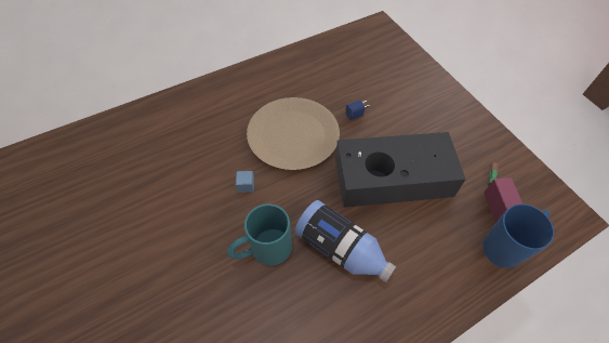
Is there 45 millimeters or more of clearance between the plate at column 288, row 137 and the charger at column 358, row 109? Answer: no
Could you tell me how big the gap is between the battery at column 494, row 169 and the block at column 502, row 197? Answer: approximately 8 millimeters
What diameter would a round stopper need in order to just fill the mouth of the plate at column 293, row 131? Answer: approximately 175 millimeters
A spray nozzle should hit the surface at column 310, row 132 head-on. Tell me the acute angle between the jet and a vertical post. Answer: approximately 0°
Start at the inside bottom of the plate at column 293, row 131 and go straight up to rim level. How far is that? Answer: approximately 11 millimeters
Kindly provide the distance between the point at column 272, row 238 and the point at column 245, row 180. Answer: approximately 118 millimeters
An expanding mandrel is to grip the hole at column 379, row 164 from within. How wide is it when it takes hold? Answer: approximately 54 millimeters
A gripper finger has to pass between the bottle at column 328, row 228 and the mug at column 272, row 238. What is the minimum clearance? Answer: approximately 7 millimeters
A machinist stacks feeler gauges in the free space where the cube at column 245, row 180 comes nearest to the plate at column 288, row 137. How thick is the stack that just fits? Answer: approximately 34 millimeters
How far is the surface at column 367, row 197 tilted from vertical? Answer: approximately 0°
